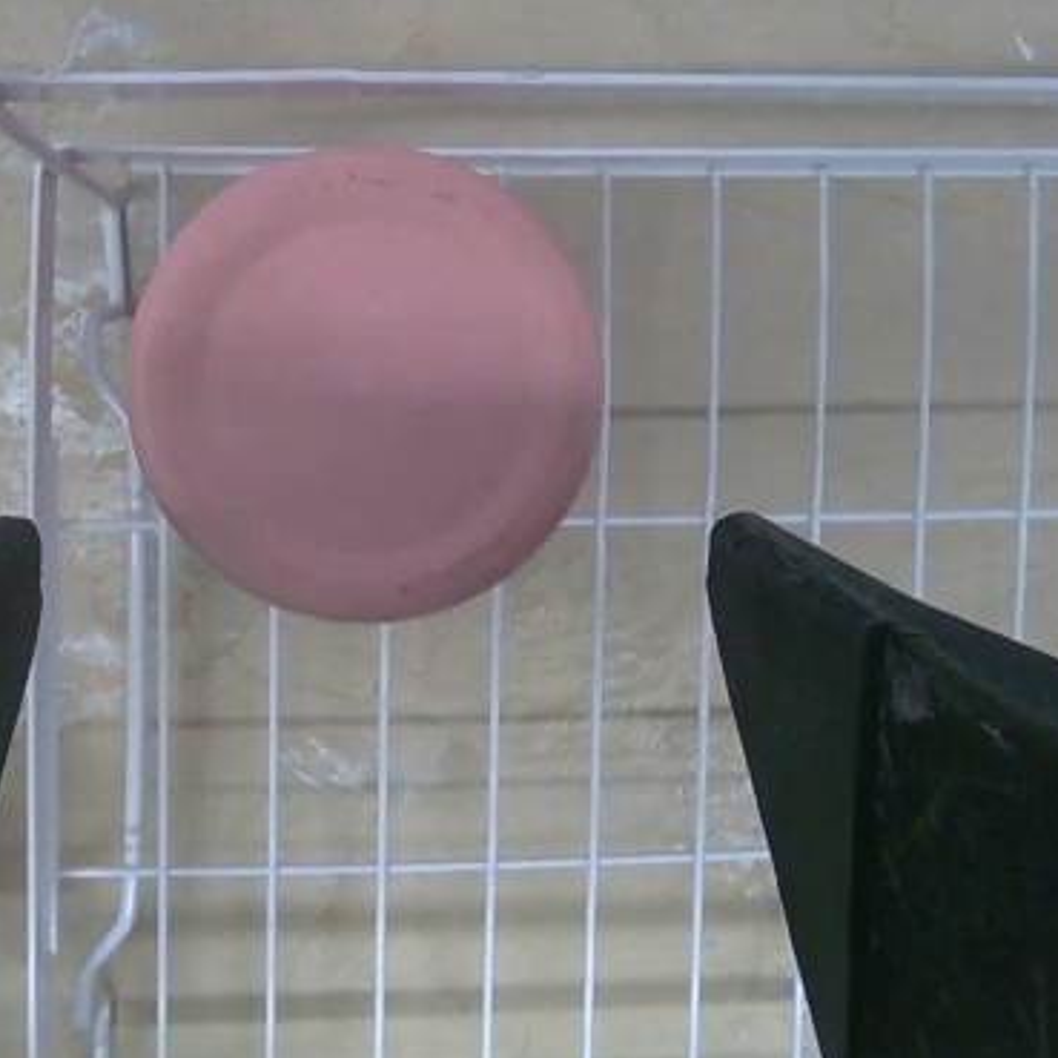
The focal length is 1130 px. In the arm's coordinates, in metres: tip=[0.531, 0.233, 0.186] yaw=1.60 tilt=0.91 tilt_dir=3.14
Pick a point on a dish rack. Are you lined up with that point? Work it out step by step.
Dish rack: at (936, 90)
Spot straight below the gripper: (371, 539)
Gap right in the image ≈ 0.166 m
Gap up in the image ≈ 0.112 m
Image right, in the arm's axes = (cos(yaw), sin(yaw)) = (cos(1.60), sin(1.60)) = (-0.029, 1.000)
Image up, in the arm's axes = (-sin(yaw), cos(yaw)) = (-1.000, -0.029)
Move = gap right × image right + gap up × image up = 0.166 × (-0.029, 1.000) + 0.112 × (-1.000, -0.029) = (-0.117, 0.163) m
Goal = tip + move = (0.531, 0.233) + (-0.117, 0.163) = (0.414, 0.396) m
Distance to move = √((-0.117)² + 0.163²) = 0.201 m
Lined up (within 0.02 m)? 0.201 ≥ 0.02, so no
